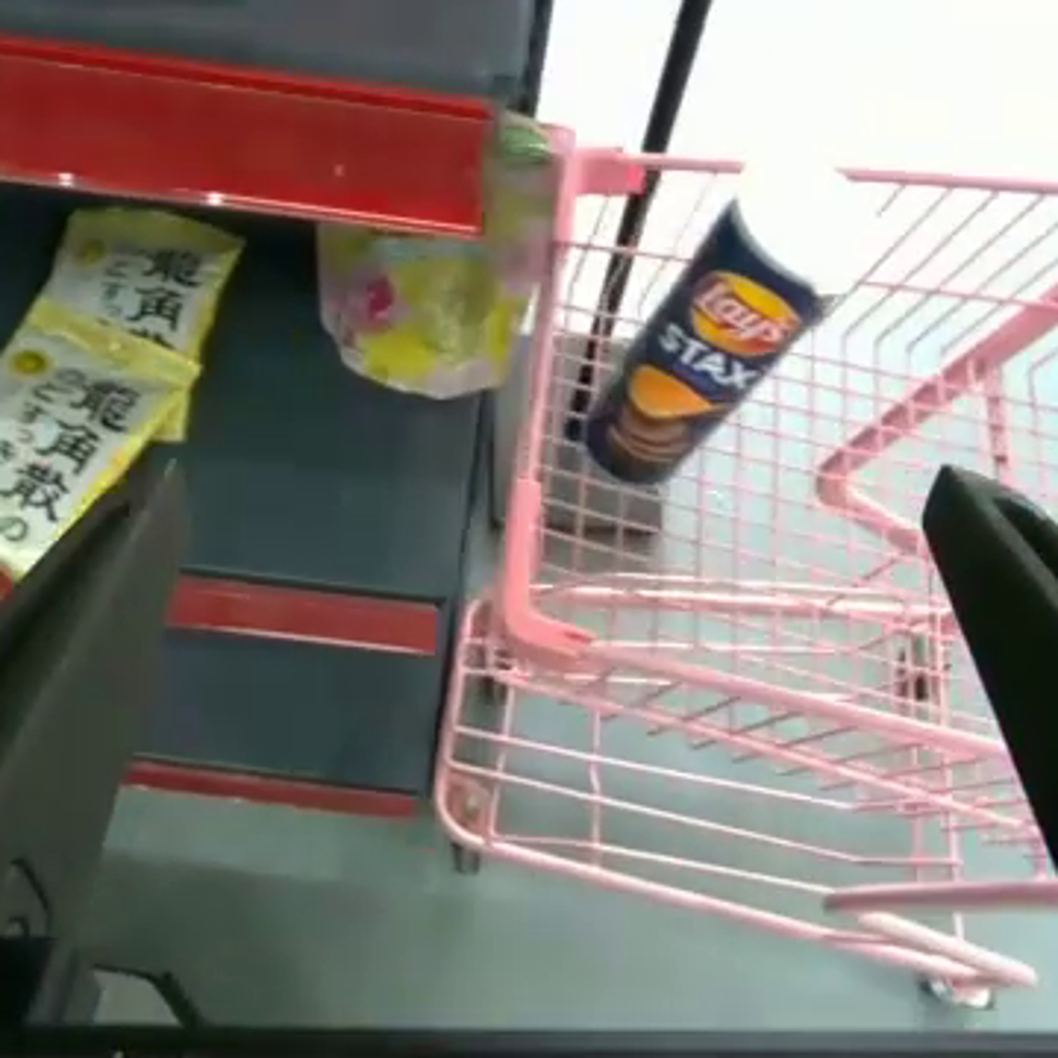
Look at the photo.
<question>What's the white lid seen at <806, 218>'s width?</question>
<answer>Roughly 2.5 in.</answer>
